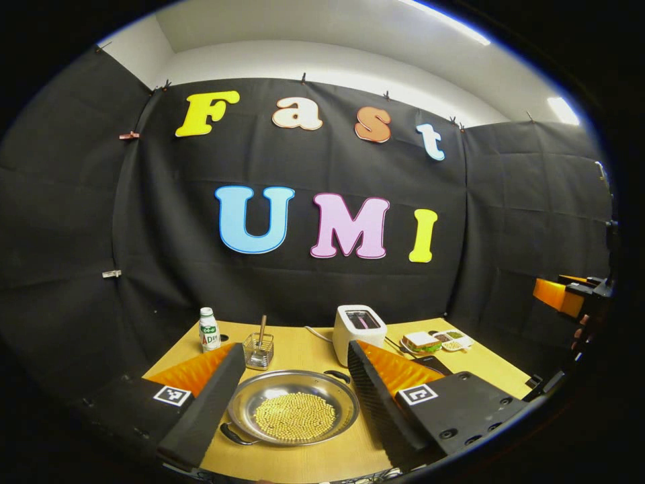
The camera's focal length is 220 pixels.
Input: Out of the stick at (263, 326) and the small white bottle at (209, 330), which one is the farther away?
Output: stick
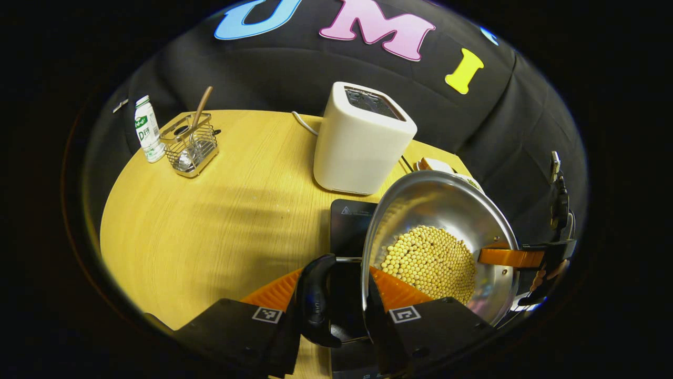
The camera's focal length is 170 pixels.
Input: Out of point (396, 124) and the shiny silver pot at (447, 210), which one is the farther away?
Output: shiny silver pot at (447, 210)
